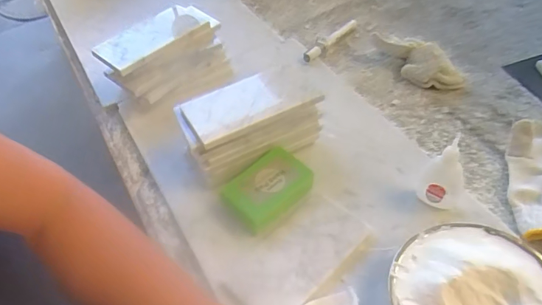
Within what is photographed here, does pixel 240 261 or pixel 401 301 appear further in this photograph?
pixel 240 261

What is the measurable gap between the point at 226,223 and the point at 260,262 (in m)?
0.063

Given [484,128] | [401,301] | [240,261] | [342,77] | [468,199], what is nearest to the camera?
[401,301]

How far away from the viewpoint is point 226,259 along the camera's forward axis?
1.472 feet

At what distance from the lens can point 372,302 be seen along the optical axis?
0.411 m

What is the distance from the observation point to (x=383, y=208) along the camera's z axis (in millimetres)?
481

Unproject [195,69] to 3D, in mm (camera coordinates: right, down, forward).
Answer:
(-106, -113, 622)

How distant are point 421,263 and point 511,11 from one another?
552 mm

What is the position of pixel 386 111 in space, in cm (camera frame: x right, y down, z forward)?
(15.5, -5.2, 59.8)

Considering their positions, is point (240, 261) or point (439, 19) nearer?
point (240, 261)

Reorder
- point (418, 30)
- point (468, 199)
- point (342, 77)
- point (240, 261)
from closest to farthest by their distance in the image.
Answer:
1. point (240, 261)
2. point (468, 199)
3. point (342, 77)
4. point (418, 30)

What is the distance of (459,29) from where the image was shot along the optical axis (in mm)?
718

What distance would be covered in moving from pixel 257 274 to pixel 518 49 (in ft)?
1.734

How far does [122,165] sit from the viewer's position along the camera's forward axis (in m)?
0.562

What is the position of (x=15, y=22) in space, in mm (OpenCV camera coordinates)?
(-1033, -518, 1813)

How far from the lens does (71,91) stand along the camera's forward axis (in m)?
1.864

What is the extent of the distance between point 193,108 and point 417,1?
1.558 ft

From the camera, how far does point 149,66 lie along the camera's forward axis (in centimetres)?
57.1

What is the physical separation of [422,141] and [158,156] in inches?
13.30

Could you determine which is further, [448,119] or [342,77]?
[342,77]

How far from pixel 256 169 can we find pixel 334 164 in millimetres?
98

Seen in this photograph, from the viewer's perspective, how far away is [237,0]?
0.764 m

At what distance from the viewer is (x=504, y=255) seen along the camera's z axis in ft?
1.291
